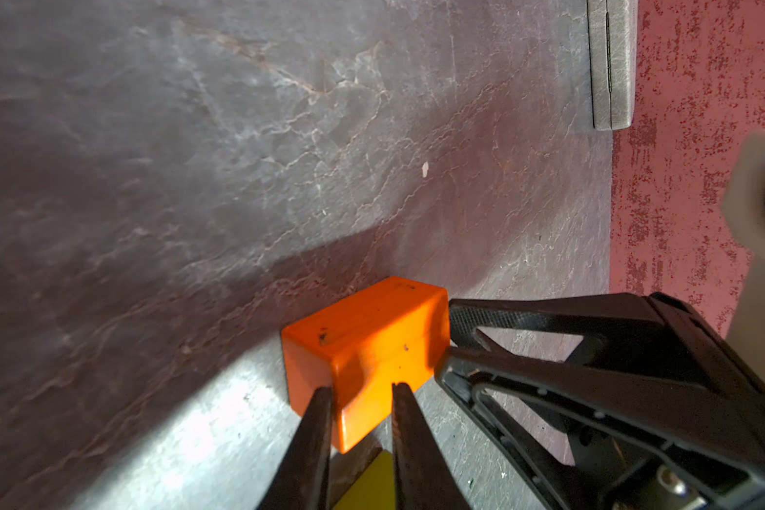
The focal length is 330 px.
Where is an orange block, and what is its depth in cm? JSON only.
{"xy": [374, 342], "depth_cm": 10.5}
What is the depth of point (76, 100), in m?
0.07
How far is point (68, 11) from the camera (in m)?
0.07
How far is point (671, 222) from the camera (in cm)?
48.3
